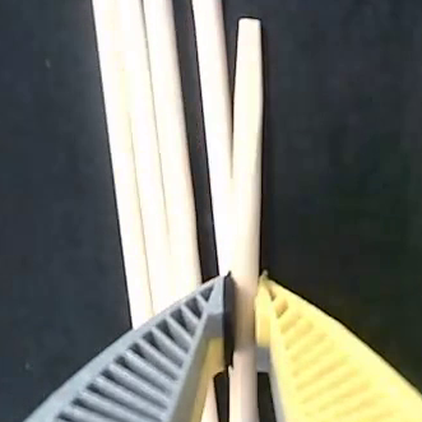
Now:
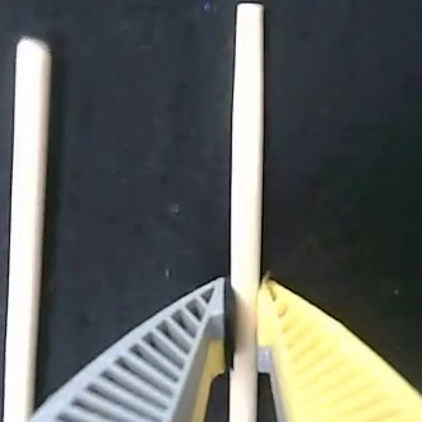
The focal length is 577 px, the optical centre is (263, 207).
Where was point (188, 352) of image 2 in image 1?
on the gripper
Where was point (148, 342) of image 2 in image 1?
on the gripper
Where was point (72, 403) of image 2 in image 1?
on the gripper
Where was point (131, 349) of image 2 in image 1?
on the gripper
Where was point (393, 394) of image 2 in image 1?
on the gripper
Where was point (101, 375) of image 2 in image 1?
on the gripper
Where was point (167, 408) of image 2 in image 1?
on the gripper
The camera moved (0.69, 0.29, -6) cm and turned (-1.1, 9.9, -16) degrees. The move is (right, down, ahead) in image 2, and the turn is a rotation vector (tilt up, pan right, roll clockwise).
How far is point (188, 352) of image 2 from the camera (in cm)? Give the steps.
Match in image 1: it moves with the camera, so can't triangulate
Depth: about 11.0 cm
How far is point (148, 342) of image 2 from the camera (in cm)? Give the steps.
Match in image 1: it moves with the camera, so can't triangulate
Depth: about 11.0 cm
